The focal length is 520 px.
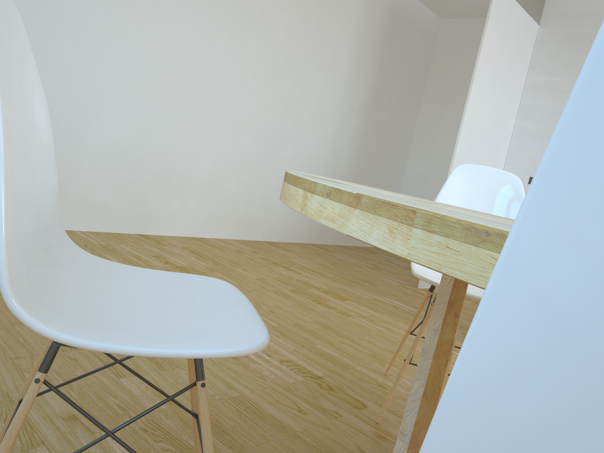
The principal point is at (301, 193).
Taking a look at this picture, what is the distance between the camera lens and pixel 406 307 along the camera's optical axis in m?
3.33

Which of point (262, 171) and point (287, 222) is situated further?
point (287, 222)

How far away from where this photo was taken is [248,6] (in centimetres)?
398

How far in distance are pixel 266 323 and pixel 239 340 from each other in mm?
1648

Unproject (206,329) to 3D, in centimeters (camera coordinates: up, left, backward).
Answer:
(-22, 15, -84)

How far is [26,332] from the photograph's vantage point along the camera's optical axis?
1732 millimetres

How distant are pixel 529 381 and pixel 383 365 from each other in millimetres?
2127

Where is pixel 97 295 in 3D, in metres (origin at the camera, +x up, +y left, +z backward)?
(-0.18, 0.35, -0.90)

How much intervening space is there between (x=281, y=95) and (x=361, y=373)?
9.36ft

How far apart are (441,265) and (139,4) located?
326 cm

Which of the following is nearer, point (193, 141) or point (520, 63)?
point (193, 141)

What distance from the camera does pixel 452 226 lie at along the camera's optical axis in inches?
24.8

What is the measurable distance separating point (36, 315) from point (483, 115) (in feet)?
13.3

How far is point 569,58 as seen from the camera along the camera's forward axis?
14.5 ft

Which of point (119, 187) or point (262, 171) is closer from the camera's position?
point (119, 187)

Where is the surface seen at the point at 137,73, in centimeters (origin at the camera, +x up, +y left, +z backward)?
(79, 109, -345)

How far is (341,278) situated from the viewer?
12.4ft

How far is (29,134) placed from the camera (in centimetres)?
88

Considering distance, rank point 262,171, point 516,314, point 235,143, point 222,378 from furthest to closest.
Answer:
point 262,171
point 235,143
point 222,378
point 516,314

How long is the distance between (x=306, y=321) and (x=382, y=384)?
0.65 metres

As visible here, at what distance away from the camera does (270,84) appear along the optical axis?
4301 mm

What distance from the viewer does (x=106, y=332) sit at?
29.1 inches

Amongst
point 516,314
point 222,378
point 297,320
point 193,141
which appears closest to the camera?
point 516,314
